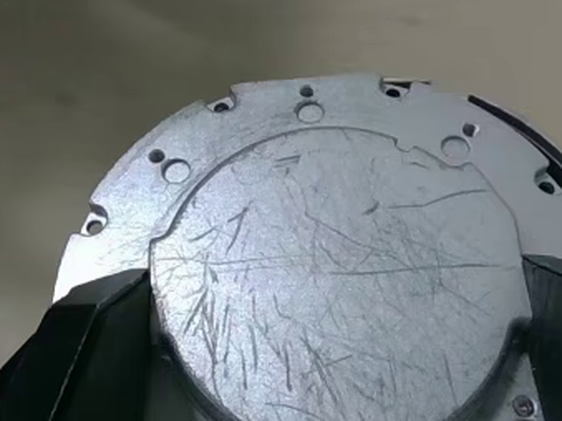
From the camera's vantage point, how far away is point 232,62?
18.4 centimetres

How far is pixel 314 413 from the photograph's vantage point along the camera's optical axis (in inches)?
3.46

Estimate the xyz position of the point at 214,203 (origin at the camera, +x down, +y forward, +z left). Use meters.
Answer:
(-0.001, 0.103, 0.011)

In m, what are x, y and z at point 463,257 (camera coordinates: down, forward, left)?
(0.007, 0.098, -0.027)

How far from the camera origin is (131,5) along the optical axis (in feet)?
0.64

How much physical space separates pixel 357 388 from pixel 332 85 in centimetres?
5.1

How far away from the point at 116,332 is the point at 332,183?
41 mm

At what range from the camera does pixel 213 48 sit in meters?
0.19

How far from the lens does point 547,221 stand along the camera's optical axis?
0.10 metres

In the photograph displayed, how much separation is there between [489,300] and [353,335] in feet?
0.07

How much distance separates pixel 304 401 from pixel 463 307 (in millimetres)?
27

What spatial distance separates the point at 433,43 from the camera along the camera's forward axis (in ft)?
0.59

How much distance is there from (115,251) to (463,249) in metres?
0.05

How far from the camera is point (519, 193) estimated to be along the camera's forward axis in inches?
4.12

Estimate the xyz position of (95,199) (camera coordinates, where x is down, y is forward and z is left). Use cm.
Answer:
(-0.2, 10.7, 3.1)

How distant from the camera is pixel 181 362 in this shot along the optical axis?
0.09 m

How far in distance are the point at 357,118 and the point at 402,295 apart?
0.101ft

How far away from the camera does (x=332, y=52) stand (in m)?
0.18
